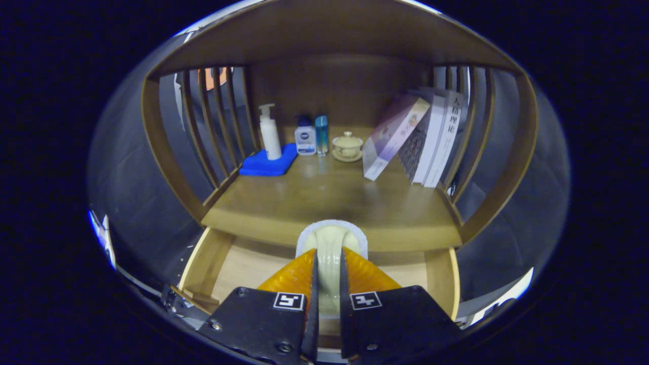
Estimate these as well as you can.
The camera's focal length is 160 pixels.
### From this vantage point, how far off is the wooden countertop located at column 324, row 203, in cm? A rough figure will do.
32 cm.

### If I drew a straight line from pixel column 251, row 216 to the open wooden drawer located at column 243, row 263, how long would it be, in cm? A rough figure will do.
16 cm.

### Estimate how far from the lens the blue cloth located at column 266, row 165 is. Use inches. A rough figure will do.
16 in.

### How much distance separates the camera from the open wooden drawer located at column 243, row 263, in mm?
305 mm.

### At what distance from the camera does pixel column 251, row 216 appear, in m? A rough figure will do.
0.29 m.

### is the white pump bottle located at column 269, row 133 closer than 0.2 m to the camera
No.

